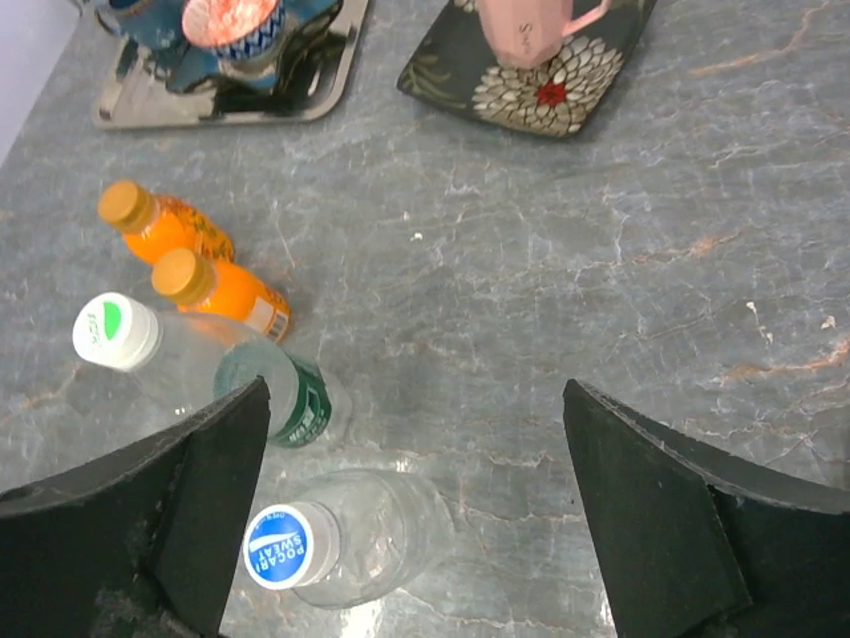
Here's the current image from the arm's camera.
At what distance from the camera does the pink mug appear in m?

0.433 m

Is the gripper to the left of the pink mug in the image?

yes

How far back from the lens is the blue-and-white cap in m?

0.189 m

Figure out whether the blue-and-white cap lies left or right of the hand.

left

